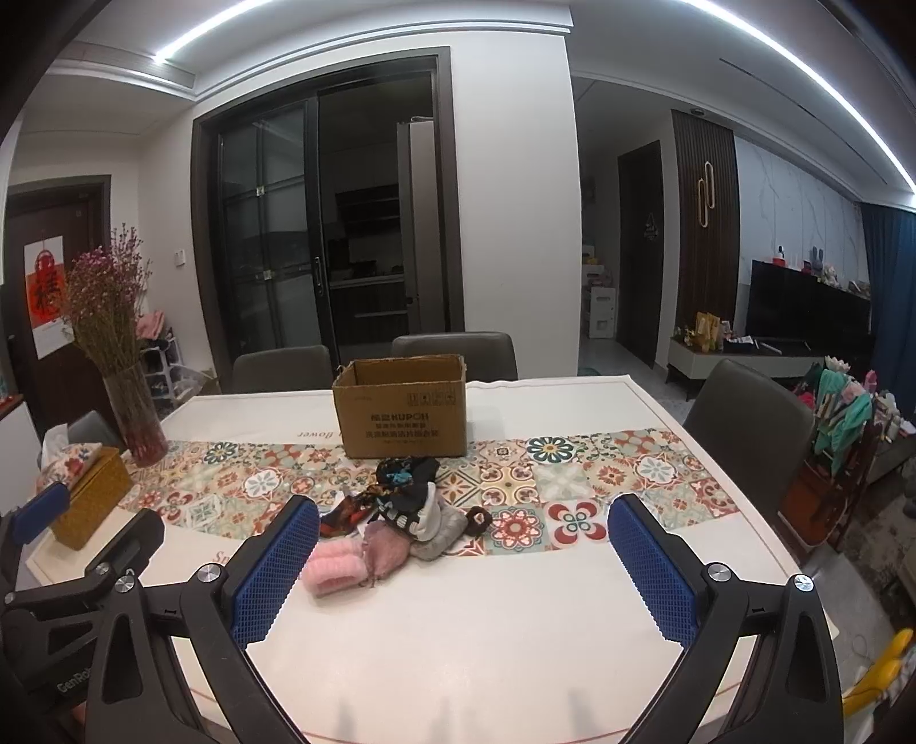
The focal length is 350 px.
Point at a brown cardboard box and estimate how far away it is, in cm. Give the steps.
Location: (405, 406)
Opposite edges: (336, 408), (465, 405)
Size in pixels = √((465 − 336)² + (408 − 405)²) = 129 px
Physical size ≈ 23.0 cm
Distance from the camera = focal length × physical size ÷ size in pixels = 350 × 23.0 ÷ 129 = 62.4 cm
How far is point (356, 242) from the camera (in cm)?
362.7
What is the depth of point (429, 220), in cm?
168.5
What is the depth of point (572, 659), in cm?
28.2
